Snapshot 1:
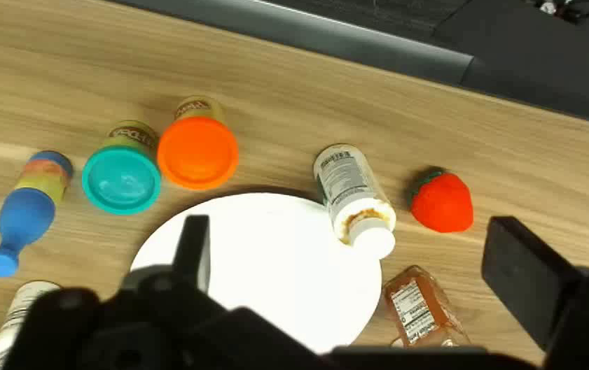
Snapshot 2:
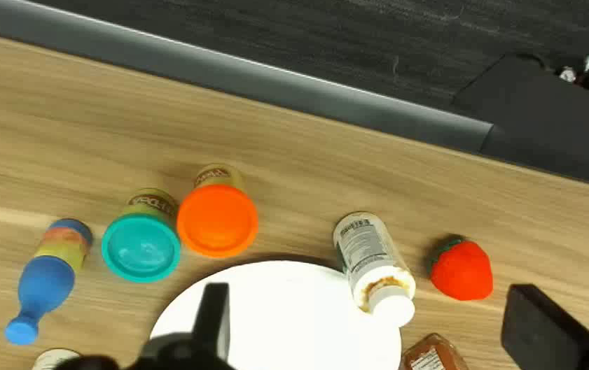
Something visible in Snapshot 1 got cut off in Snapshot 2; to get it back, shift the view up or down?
Down.
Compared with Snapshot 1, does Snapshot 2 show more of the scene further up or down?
Up.
